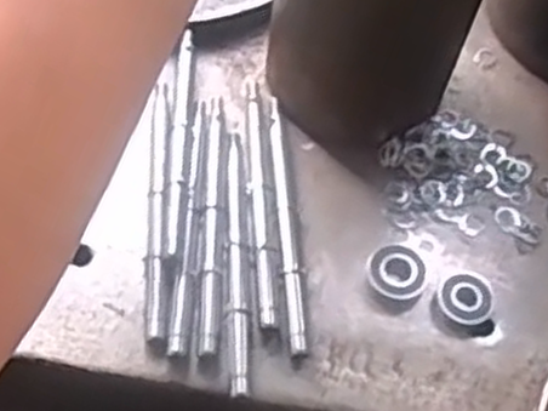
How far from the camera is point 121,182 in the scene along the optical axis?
0.541 meters

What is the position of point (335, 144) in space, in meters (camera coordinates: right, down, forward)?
(0.036, -0.036, 0.568)

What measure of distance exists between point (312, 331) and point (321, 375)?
0.025 meters

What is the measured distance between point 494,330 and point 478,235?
6.0cm

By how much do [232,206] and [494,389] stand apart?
0.173 meters

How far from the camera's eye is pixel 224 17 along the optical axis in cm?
59.5

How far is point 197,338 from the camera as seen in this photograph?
0.495 metres

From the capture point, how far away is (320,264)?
1.742 feet

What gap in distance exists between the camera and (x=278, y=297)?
0.507 metres

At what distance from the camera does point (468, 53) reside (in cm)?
61.9

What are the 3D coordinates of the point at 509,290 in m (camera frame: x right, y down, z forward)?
(0.132, 0.048, 0.535)

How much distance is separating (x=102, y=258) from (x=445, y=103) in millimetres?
237

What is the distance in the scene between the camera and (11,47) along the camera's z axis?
0.252 m

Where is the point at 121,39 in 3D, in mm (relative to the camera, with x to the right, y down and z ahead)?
(-47, -51, 286)

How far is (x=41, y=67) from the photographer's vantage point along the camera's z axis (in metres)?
0.254

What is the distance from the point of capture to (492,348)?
514mm
